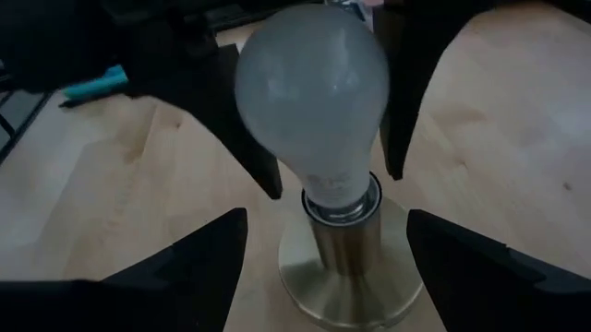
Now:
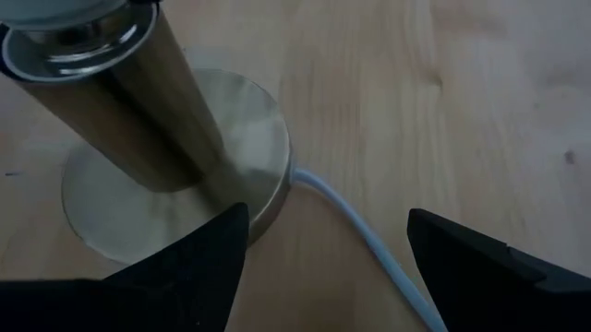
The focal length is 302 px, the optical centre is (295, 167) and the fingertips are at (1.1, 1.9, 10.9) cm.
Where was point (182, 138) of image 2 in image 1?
[366, 249]
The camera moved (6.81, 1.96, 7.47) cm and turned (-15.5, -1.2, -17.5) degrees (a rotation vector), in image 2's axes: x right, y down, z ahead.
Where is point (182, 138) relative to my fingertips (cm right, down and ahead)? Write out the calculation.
Same point in image 1: (366, 249)
Lens distortion: small
With the camera's turn undone = (366, 249) rotated by (15.5, 1.2, 17.5) degrees = (355, 184)
Shift in x = 355 − 182 = 173 px
Pixels from centre = 355 − 295 = 60 px
Depth = (focal length × move right − pixels from centre × move ahead) ÷ shift = (302 × 6.81 − 60 × 7.47) ÷ 173 = (2056.62 − 448.2) ÷ 173 = 1608.42 ÷ 173 = 9.3 cm
Right of the camera = (x − centre x) × depth ÷ focal length = (182 − 295) × 9.3 ÷ 302 = -3.5 cm
Down from the camera = (y − centre y) × depth ÷ focal length = (138 − 167) × 9.3 ÷ 302 = -0.9 cm
From the fingertips = (right, down, depth) − fingertips = (-3.5, -0.9, 9.3) − (1.1, 1.9, 10.9) = (-4.6, -2.8, -1.6) cm
Would closing now pinch that exact spot? no
